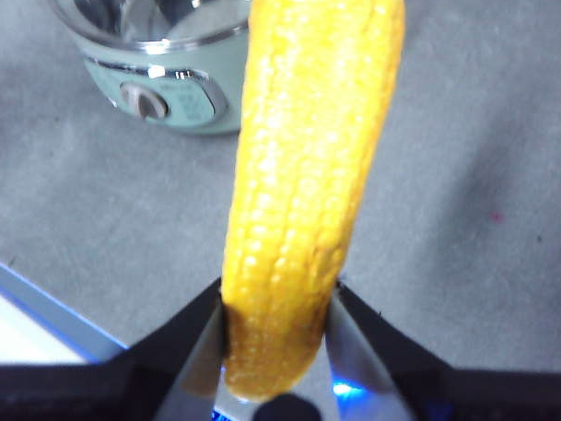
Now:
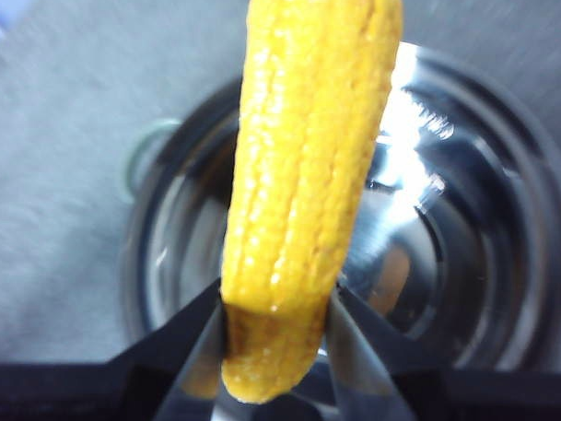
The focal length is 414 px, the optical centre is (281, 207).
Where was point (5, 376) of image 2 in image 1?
on the gripper
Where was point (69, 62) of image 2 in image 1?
out of view
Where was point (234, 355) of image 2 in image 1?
moved
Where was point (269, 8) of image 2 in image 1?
moved
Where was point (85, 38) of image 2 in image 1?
out of view
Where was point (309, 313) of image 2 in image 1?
moved
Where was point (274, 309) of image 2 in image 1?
moved
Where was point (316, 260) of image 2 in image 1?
moved
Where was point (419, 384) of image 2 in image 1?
on the gripper
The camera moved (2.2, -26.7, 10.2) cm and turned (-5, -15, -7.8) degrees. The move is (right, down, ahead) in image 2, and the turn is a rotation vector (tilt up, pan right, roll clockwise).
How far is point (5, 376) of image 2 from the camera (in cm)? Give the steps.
In image 1: it moves with the camera, so can't triangulate
Depth by eye ≈ 5.5 cm
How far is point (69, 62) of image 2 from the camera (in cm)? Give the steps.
In image 1: out of view, so can't triangulate
Depth by eye ≈ 52.2 cm
